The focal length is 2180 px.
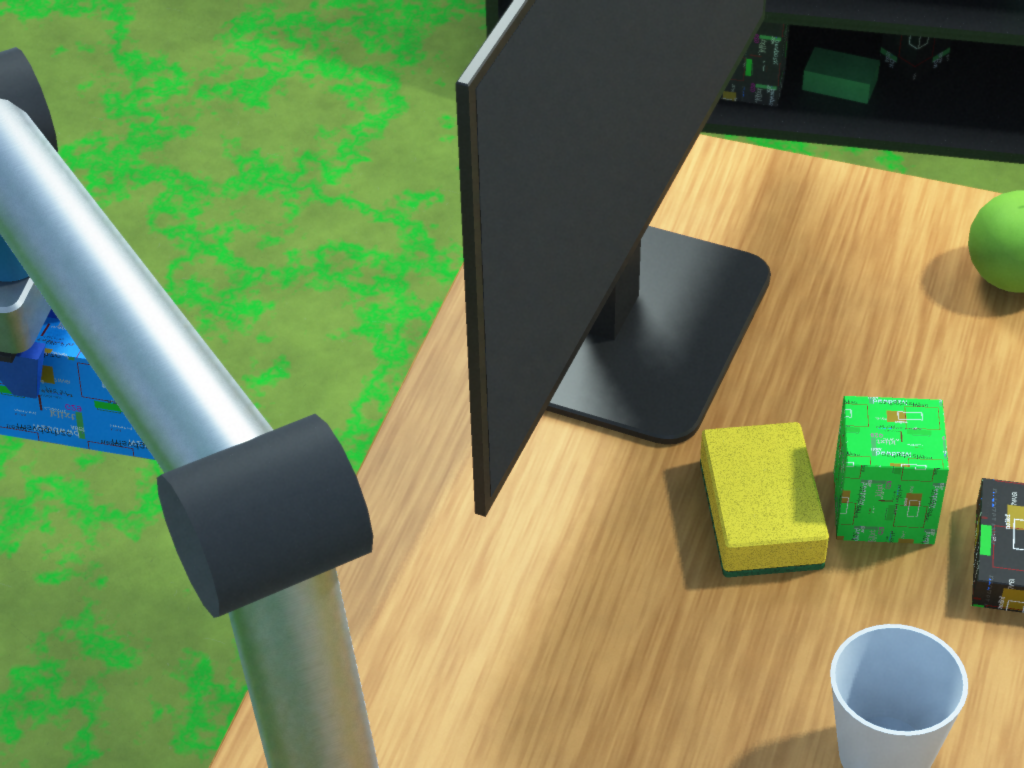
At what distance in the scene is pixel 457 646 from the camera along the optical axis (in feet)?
4.978

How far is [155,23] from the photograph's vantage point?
308.3cm

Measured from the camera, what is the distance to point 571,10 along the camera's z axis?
1341mm

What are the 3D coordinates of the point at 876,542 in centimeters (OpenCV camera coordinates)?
(26.3, 11.5, 157.6)

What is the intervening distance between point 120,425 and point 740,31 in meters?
0.600

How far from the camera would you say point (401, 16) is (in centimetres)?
308.4

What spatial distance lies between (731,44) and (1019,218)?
10.58 inches

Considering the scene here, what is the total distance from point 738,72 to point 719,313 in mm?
1214

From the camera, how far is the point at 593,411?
1656 mm

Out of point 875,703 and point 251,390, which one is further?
point 251,390

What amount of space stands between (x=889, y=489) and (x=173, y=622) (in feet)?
3.425

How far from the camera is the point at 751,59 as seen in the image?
286.0cm

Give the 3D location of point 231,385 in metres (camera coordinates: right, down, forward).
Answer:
(-0.143, 0.001, 1.112)

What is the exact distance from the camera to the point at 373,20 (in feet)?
10.101

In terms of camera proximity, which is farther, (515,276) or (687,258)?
(687,258)

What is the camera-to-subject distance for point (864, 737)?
1379 mm

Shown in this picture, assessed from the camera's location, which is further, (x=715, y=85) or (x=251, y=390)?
(x=251, y=390)
